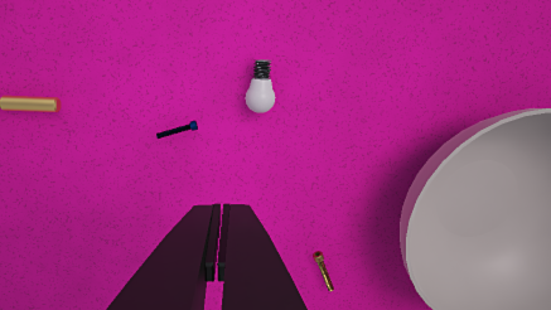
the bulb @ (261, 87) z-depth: 245 millimetres
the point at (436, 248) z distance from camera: 337 millimetres
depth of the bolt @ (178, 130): 258 millimetres
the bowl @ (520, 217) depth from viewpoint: 345 millimetres
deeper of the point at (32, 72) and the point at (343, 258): The point at (343, 258)
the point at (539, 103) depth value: 315 millimetres
